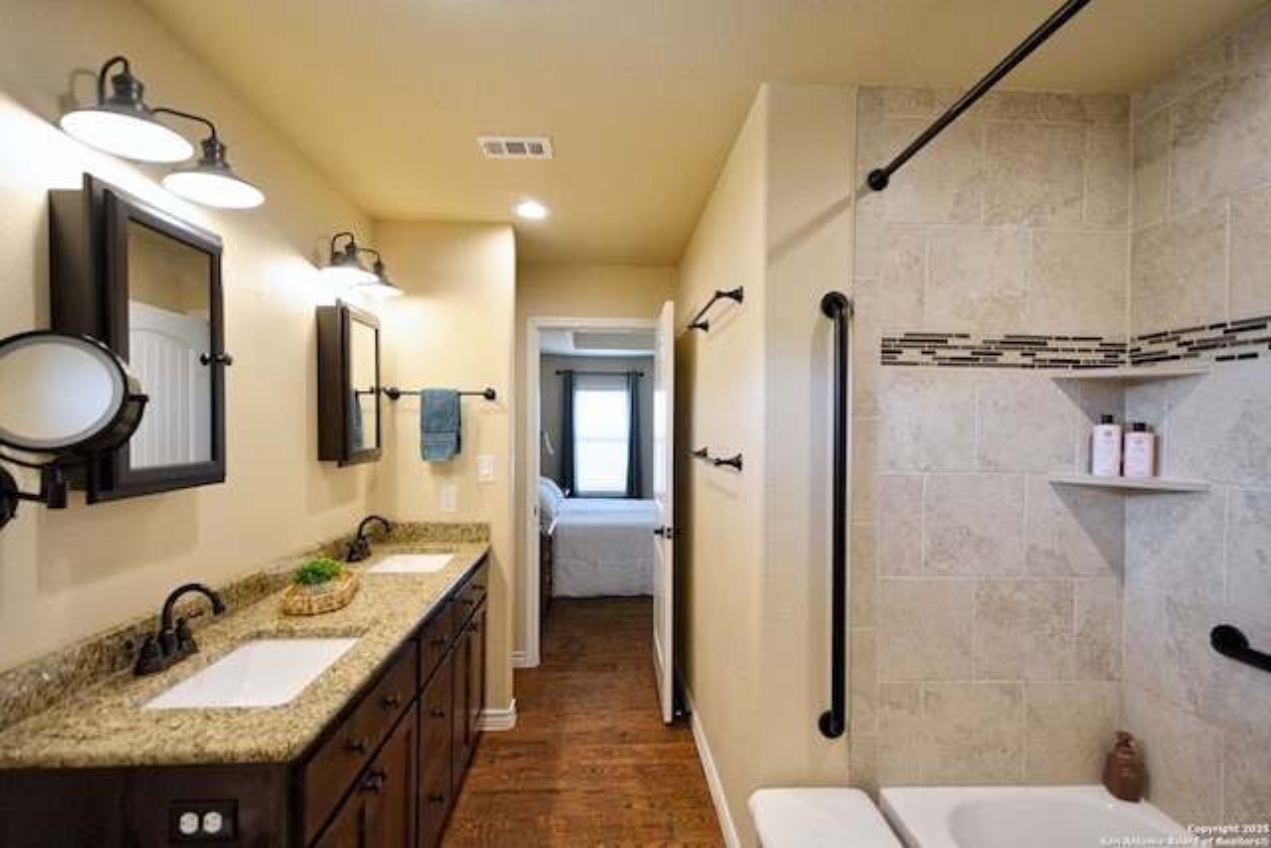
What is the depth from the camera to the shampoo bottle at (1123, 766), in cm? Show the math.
Edges: (1128, 732), (1121, 800)
True size across the line of sight ~ 19.6 cm
Apparent size = sqrt((1128 - 1121)**2 + (800 - 732)**2) = 68 px
Focal length ~ 530 px
Depth = focal length * true size / apparent size = 530 * 19.6 / 68 = 152.8 cm
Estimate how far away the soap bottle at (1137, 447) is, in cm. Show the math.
Edges: (1140, 422), (1139, 479)
True size across the line of sight ~ 15.9 cm
Apparent size = sqrt((1140 - 1139)**2 + (479 - 422)**2) = 57 px
Depth = focal length * true size / apparent size = 530 * 15.9 / 57 = 147.8 cm
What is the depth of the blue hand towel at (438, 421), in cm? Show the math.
Edges: (440, 388), (441, 461)
True size across the line of sight ~ 35.6 cm
Apparent size = sqrt((441 - 440)**2 + (461 - 388)**2) = 73 px
Depth = focal length * true size / apparent size = 530 * 35.6 / 73 = 258.5 cm
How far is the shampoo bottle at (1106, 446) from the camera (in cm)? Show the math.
Edges: (1107, 414), (1104, 477)
True size across the line of sight ~ 18.0 cm
Apparent size = sqrt((1107 - 1104)**2 + (477 - 414)**2) = 63 px
Depth = focal length * true size / apparent size = 530 * 18.0 / 63 = 151.4 cm
